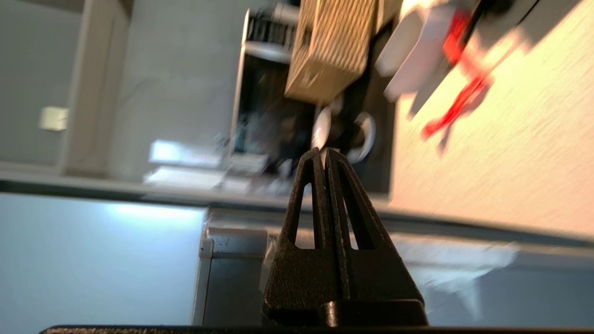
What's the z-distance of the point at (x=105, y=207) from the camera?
0.615 metres
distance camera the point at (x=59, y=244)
0.588 metres
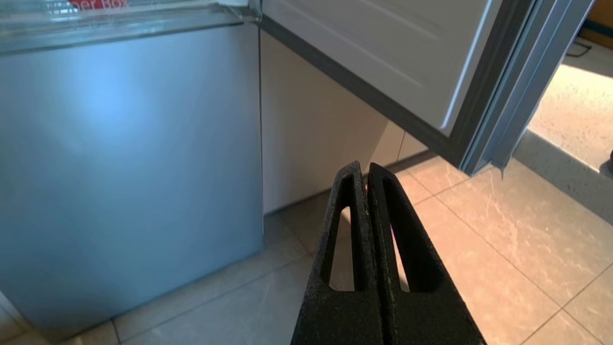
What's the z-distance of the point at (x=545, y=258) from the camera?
1.372 metres
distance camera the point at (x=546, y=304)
1.223 metres
